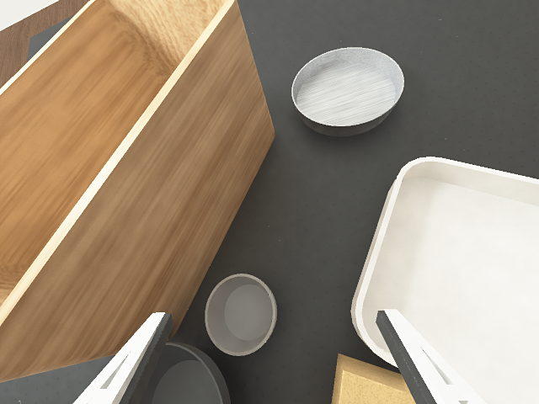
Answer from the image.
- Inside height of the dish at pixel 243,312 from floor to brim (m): 0.03
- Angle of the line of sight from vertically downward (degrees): 27
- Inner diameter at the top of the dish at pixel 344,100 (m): 0.13
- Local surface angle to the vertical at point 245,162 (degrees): 0
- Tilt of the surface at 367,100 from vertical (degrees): 90
